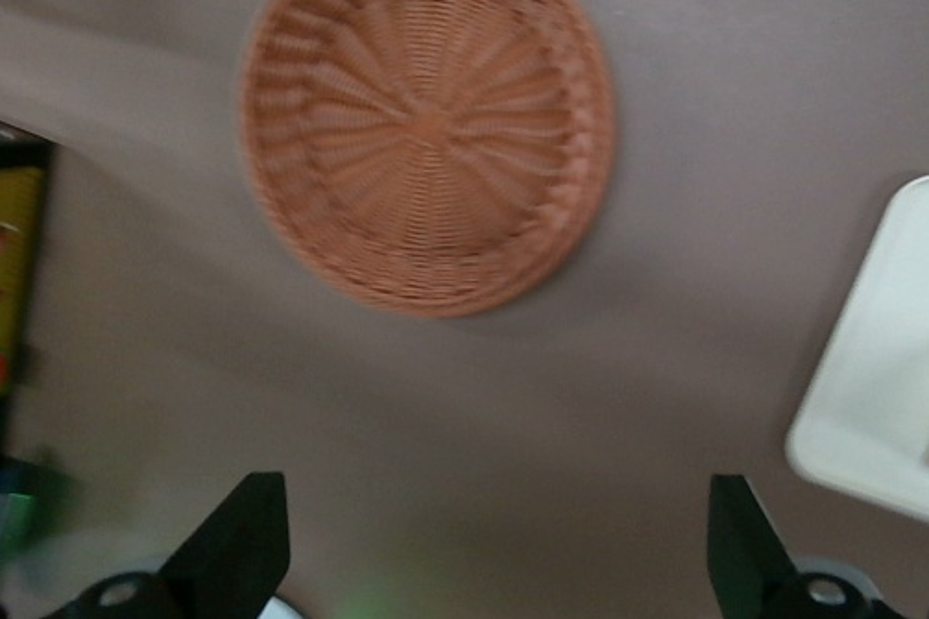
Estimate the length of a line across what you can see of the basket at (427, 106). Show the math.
Real size ~ 29.0 cm
Opposite edges: (242, 118), (612, 118)
Size in pixels = 612 - 242 = 370 px
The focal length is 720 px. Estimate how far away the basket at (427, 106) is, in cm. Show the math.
Depth = focal length * real size / size in pixels = 720 * 29.0 / 370 = 56.4 cm
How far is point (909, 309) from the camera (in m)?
0.559
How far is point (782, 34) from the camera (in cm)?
53.6
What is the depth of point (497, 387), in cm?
62.7
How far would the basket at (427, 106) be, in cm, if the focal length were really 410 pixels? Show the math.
Depth = focal length * real size / size in pixels = 410 * 29.0 / 370 = 32.1 cm
